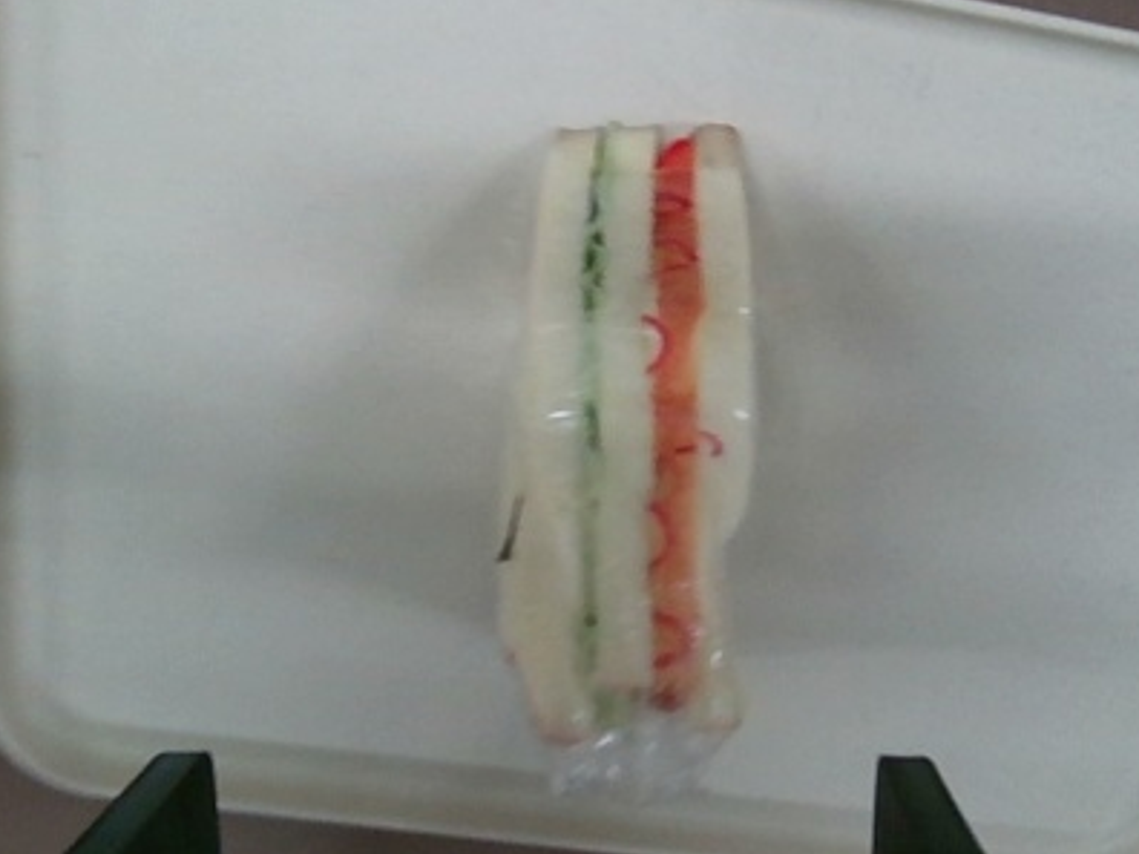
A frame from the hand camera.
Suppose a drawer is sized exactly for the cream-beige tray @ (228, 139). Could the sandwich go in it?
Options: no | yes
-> yes
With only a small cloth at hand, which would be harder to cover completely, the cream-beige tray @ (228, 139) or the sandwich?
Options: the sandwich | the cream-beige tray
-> the cream-beige tray
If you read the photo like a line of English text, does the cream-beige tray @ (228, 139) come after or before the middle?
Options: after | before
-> before
